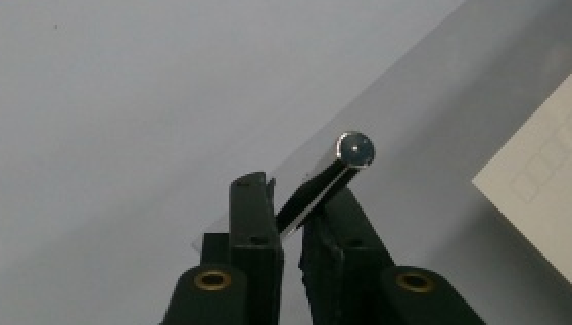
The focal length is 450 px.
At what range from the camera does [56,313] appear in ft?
0.53

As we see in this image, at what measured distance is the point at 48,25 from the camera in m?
0.25

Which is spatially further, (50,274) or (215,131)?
(215,131)

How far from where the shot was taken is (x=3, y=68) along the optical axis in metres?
0.23

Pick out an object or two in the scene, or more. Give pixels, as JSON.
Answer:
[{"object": "small metal pin", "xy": [338, 170]}]

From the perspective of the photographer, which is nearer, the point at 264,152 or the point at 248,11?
the point at 264,152

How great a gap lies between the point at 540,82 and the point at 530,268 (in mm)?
116

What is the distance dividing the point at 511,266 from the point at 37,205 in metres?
0.21

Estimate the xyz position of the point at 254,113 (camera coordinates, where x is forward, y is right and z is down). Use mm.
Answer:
(230, -17, -25)

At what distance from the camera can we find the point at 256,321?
0.08 meters

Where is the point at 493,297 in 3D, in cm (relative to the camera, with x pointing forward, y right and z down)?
(18.6, 8.4, 5.5)

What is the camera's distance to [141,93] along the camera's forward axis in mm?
231

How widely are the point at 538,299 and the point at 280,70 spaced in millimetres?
162

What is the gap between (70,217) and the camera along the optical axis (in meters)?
0.19

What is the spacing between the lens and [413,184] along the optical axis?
213 mm

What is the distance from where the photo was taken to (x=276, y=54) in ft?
0.84

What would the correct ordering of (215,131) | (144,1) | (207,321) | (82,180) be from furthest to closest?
1. (144,1)
2. (215,131)
3. (82,180)
4. (207,321)

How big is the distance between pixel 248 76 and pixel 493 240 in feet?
0.47
